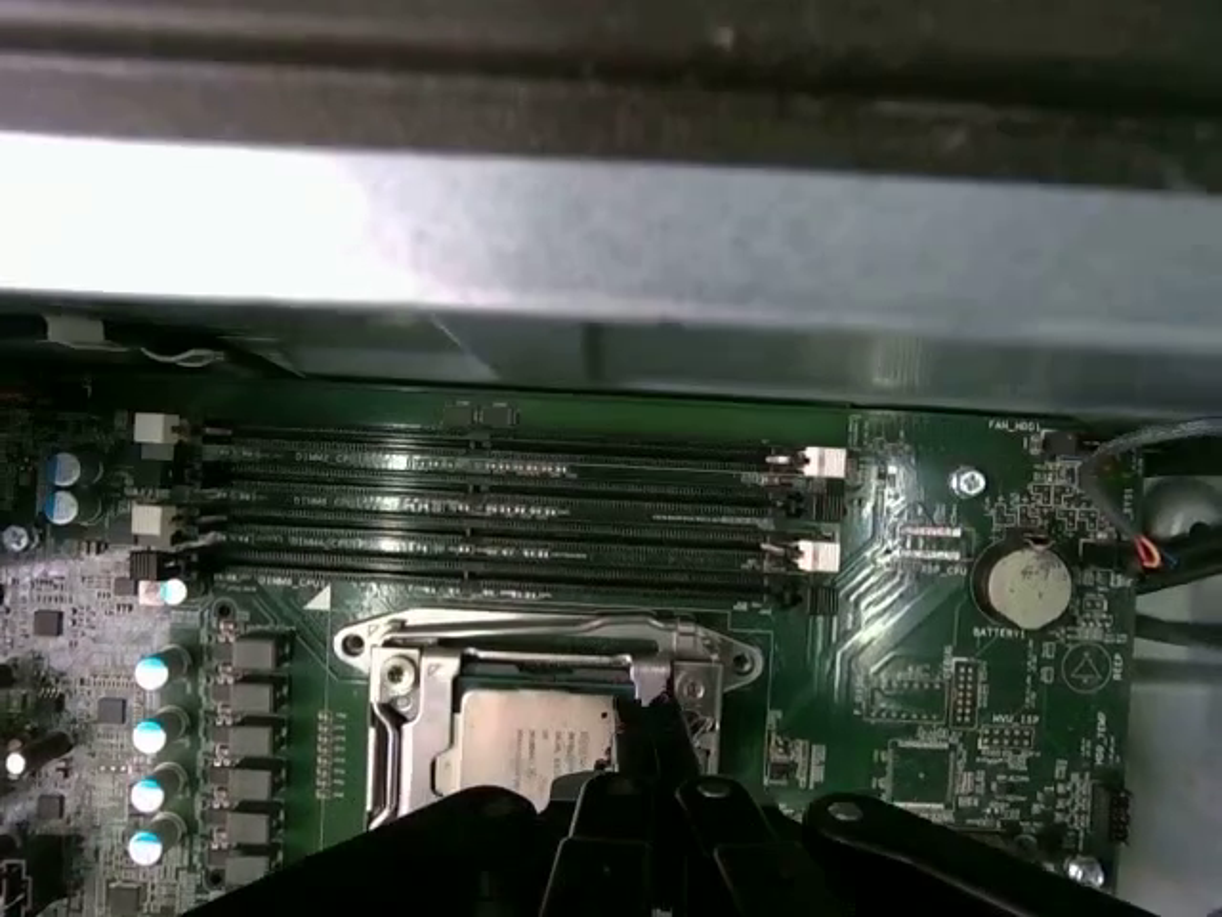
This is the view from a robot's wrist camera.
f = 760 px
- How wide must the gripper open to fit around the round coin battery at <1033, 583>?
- 0.9 inches.
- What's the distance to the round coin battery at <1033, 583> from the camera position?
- 7.0 inches.
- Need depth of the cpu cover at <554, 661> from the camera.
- 7.0 inches.
